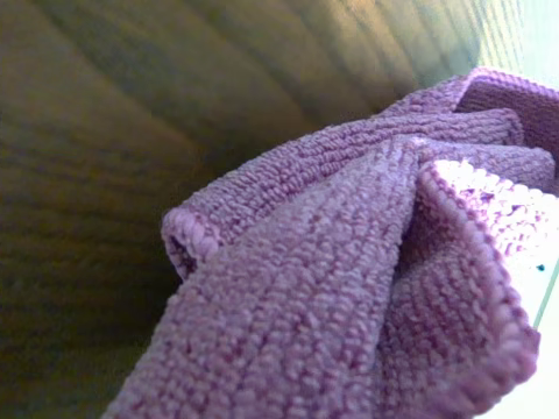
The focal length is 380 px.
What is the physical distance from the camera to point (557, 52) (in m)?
0.256

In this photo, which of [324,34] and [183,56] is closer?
[183,56]

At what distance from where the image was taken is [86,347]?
6.9cm

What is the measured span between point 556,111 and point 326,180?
3.14 inches

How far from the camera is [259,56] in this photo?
77mm

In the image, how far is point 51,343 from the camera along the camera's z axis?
0.065 metres

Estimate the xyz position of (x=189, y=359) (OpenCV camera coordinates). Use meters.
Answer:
(-0.012, 0.020, 0.050)

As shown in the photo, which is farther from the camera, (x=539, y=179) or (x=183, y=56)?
(x=539, y=179)

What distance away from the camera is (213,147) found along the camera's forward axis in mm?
76

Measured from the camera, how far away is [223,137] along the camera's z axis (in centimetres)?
7.7

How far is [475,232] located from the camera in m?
0.066

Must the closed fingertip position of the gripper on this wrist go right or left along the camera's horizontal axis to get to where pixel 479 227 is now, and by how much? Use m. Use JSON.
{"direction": "right", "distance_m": 0.031}

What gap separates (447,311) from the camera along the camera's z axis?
0.200 ft

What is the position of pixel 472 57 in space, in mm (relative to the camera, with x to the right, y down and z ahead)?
(81, -64, 152)

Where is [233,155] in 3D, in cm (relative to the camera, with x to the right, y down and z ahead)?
(-0.9, -1.1, 8.0)

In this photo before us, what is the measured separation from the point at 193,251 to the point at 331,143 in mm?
39

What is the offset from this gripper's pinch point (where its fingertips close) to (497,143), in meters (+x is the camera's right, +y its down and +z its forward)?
(0.057, -0.053, 0.009)

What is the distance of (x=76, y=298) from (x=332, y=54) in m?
0.076

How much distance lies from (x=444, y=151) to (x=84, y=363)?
8.3cm

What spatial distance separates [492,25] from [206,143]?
15.1 cm

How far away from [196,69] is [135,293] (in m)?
0.043

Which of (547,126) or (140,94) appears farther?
(547,126)

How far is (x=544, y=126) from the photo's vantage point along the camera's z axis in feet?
0.351

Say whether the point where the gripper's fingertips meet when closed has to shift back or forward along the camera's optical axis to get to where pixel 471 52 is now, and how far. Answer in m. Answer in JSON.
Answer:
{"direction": "forward", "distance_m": 0.055}

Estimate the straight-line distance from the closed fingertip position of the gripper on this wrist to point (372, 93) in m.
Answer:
0.072
